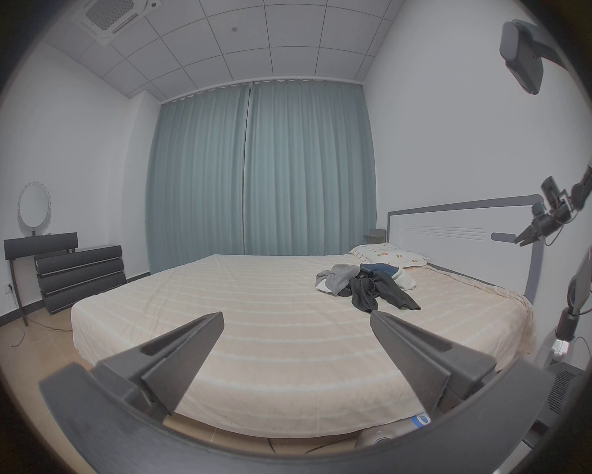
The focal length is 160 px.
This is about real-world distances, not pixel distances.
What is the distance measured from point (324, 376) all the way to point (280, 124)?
2.36 meters

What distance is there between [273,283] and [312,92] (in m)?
2.52

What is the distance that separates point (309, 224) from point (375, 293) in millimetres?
1356

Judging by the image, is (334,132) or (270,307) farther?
(334,132)

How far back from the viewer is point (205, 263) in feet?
4.23

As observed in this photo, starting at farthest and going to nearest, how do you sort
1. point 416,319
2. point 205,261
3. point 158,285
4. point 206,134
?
1. point 206,134
2. point 205,261
3. point 158,285
4. point 416,319

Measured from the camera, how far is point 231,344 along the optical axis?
36.7 centimetres

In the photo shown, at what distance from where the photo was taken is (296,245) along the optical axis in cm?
193.9

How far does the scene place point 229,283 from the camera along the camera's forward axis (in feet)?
2.72

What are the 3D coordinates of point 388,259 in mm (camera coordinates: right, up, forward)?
(659, -162, 1038)

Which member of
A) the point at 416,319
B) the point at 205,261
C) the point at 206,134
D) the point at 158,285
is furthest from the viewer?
the point at 206,134

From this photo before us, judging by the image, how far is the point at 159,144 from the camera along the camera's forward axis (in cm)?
180.7

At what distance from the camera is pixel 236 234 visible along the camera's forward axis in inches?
75.39

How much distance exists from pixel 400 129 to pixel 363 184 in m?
0.81

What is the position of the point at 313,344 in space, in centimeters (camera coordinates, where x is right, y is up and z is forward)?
(4.7, -29.2, 38.0)

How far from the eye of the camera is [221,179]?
1865mm

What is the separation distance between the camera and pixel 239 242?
6.301 feet

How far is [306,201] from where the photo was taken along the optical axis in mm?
1908

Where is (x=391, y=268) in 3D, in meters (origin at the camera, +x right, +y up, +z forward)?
(0.494, -0.164, 0.738)

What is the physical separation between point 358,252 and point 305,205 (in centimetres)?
83.7

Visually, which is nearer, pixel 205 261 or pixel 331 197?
pixel 205 261

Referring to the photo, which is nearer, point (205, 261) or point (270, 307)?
point (270, 307)

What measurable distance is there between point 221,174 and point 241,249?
1.00 metres
